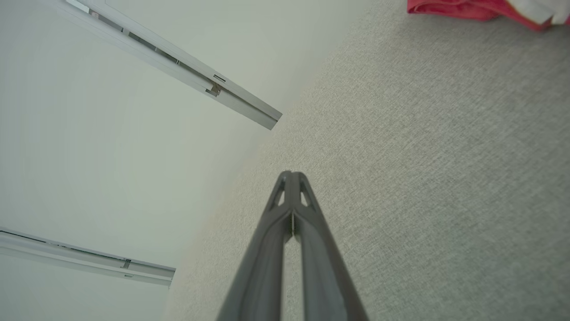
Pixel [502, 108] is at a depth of 12.5 cm.
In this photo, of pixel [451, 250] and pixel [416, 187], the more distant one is pixel [416, 187].
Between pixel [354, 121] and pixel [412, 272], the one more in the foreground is pixel [412, 272].
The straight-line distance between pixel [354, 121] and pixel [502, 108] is 11.7 cm.
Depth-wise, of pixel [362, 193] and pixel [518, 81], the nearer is pixel [518, 81].
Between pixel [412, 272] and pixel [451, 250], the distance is 2.6 cm.
